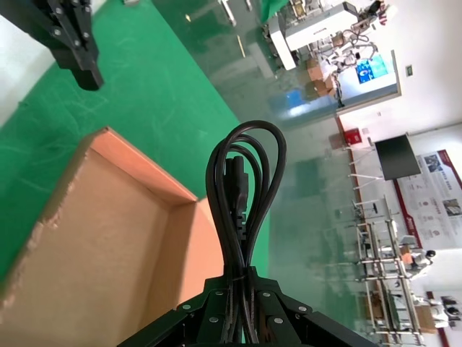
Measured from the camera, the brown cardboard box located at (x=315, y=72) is 223 inches away.
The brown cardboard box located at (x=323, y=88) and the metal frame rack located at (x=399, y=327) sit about 176 inches from each other.
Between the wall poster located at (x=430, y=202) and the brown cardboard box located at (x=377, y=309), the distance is 89 inches.
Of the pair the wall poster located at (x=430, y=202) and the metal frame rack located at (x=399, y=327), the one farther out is the wall poster.
